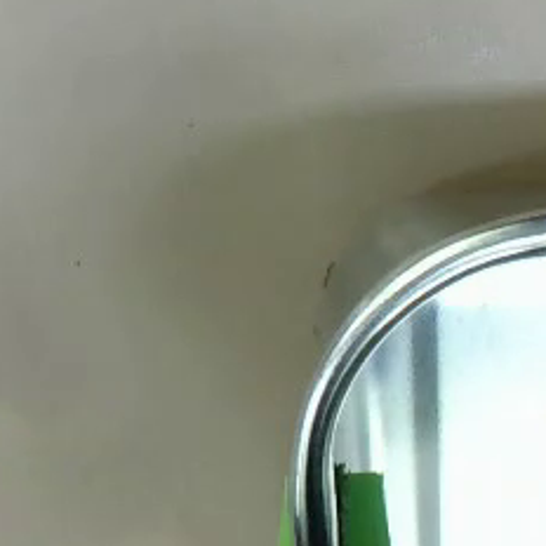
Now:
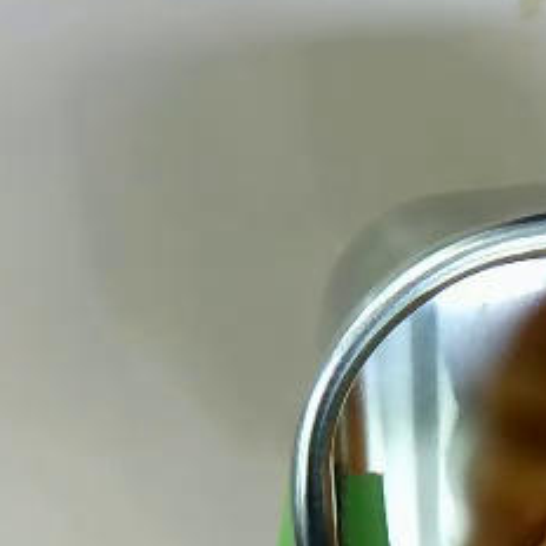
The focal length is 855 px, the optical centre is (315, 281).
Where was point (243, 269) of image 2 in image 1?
out of view
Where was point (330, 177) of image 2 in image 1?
out of view
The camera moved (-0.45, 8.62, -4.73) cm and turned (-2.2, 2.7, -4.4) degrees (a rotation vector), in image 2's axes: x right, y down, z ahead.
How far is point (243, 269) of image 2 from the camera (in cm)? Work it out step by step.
In image 1: out of view, so can't triangulate
Depth ~ 22.9 cm
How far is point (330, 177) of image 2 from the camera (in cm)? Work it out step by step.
In image 1: out of view, so can't triangulate
Depth ~ 22.3 cm
